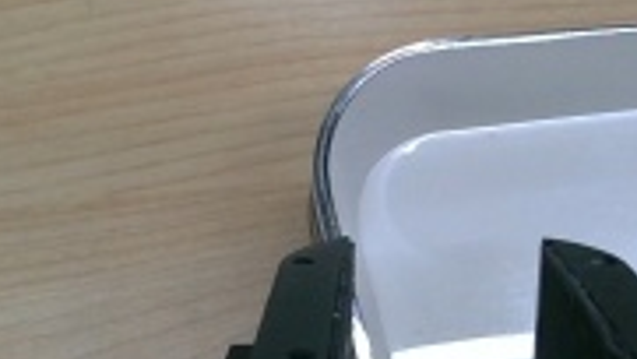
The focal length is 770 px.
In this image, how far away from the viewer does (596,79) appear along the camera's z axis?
0.523 ft

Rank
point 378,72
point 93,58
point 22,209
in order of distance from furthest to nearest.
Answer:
point 93,58
point 22,209
point 378,72

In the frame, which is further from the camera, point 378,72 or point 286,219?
point 286,219

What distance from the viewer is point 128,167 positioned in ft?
0.523

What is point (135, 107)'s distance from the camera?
16.8 cm

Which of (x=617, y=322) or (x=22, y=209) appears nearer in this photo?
(x=617, y=322)

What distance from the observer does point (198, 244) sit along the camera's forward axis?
5.94 inches

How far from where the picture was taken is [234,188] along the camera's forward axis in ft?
0.520

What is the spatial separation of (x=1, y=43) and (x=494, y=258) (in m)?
0.115

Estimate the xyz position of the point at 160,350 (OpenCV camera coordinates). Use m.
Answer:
(-0.028, 0.031, 0.138)

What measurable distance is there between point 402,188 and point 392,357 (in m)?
0.036

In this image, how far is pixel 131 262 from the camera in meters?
0.148

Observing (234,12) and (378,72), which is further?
(234,12)

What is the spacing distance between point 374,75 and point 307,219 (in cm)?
3.7

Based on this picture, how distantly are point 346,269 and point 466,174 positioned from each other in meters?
0.073

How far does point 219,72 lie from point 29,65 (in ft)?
0.131

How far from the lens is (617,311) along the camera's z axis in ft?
0.260

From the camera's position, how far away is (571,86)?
6.30 inches

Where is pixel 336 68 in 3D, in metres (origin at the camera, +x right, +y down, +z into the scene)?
(0.004, -0.025, 0.179)

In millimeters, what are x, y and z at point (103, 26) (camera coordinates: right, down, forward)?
(-47, -34, 180)

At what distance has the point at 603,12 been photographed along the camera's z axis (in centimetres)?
19.7

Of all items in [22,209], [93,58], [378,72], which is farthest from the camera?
[93,58]
